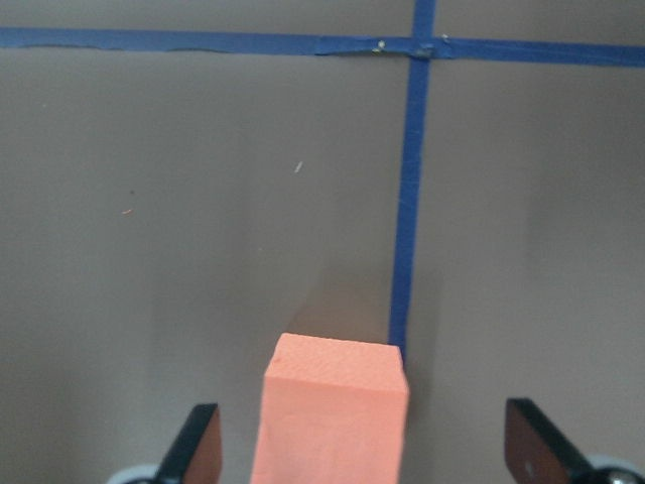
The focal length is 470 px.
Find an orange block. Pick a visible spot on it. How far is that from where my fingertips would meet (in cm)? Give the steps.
Where the fingertips would meet: at (359, 410), depth: about 16.0 cm
Orange block: at (335, 395), depth: about 17.3 cm
Ahead = object depth - fingertip depth = 17.3 - 16.0 = 1.3 cm
Right of the fingertips: about -0.8 cm
Down from the fingertips: about -0.1 cm
Distance = sqrt(ahead^2 + right^2 + down^2) = sqrt(1.3^2 + (-0.8)^2 + (-0.1)^2) = 1.5 cm
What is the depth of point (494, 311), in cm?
23.2
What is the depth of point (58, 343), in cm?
23.8
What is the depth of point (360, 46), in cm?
22.2
